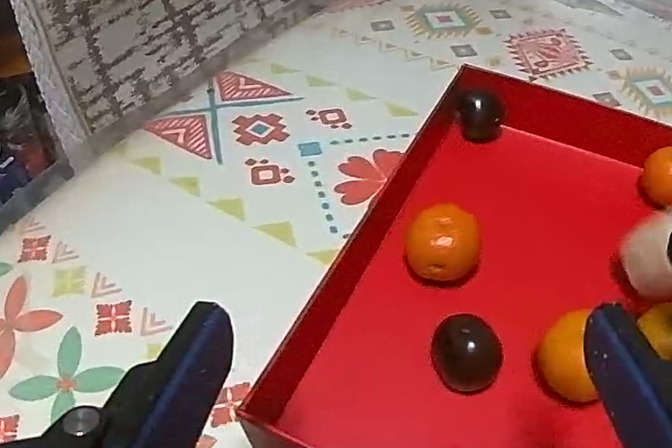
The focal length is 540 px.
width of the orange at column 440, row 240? 0.030 meters
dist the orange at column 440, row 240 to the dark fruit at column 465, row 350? 0.050 meters
